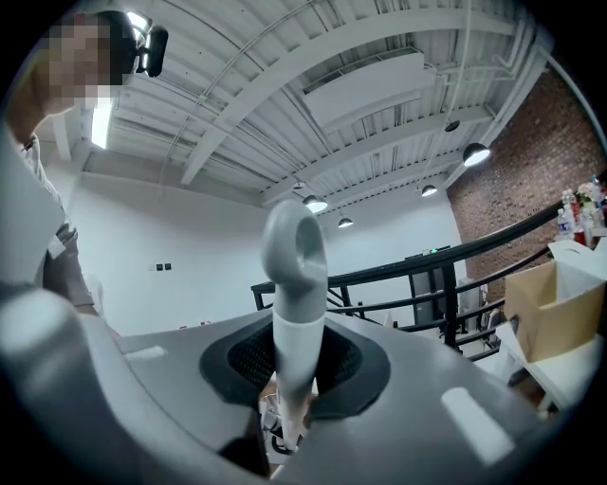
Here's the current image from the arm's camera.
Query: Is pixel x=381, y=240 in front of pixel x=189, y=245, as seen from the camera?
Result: No.
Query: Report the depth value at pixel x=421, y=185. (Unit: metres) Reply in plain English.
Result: The range from the camera to pixel x=421, y=185 is 4.3 meters.
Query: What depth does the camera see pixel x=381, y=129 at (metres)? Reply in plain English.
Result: From where the picture was taken, pixel x=381, y=129 is about 2.0 meters away.
